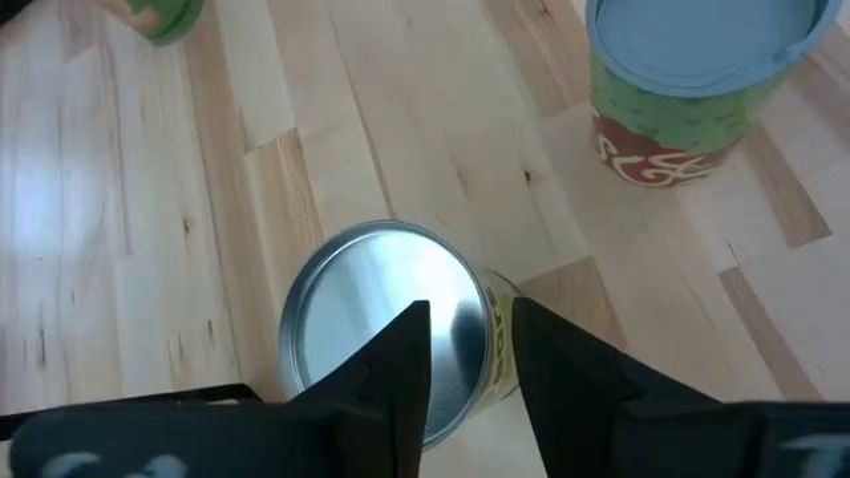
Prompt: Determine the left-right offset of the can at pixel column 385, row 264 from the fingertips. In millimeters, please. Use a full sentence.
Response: Measured sideways from the fingers, the position of the can at pixel column 385, row 264 is 23 millimeters left.

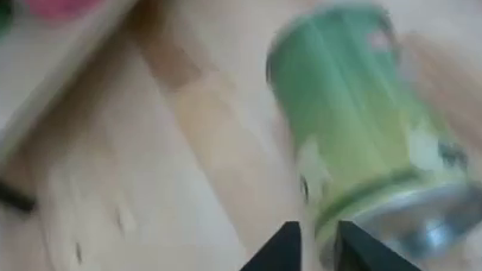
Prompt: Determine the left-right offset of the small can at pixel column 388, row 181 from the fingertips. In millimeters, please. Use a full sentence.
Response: Measured sideways from the fingers, the position of the small can at pixel column 388, row 181 is 24 millimeters right.

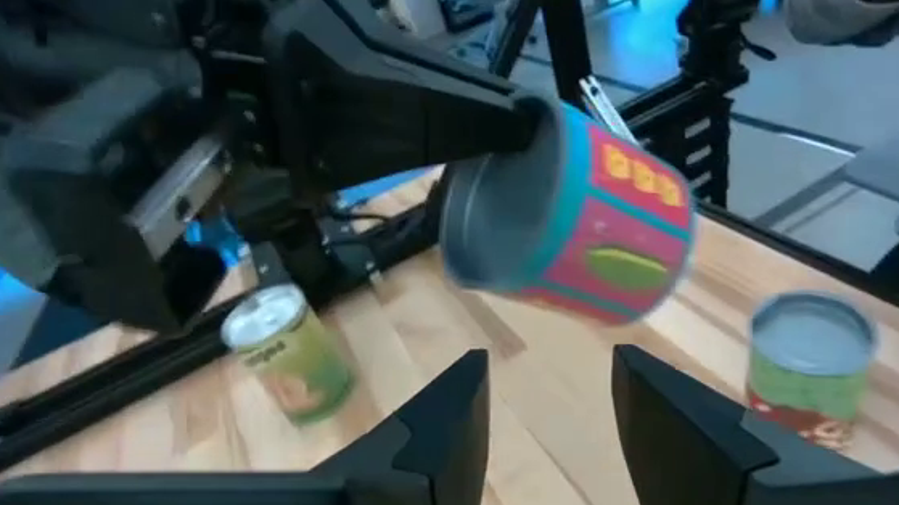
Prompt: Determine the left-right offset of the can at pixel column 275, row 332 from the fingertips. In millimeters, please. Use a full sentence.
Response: Measured sideways from the fingers, the position of the can at pixel column 275, row 332 is 180 millimeters left.

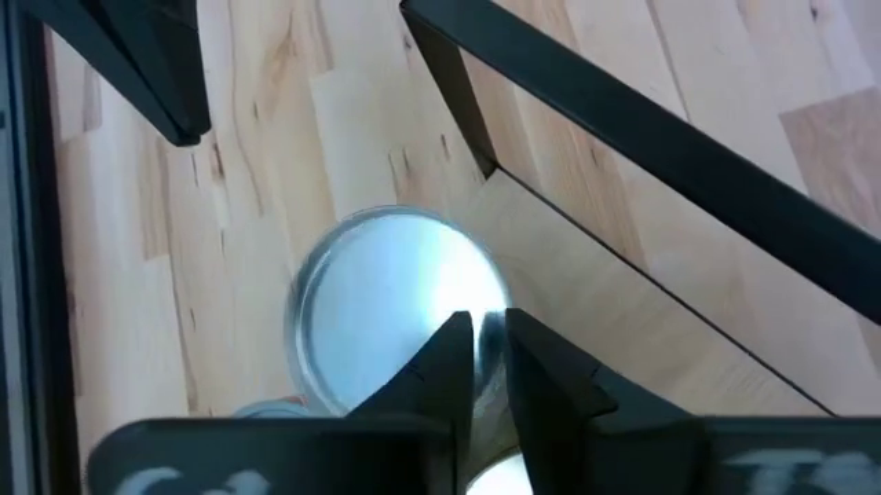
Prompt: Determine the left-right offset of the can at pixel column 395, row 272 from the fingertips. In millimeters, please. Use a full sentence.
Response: Measured sideways from the fingers, the position of the can at pixel column 395, row 272 is 24 millimeters left.

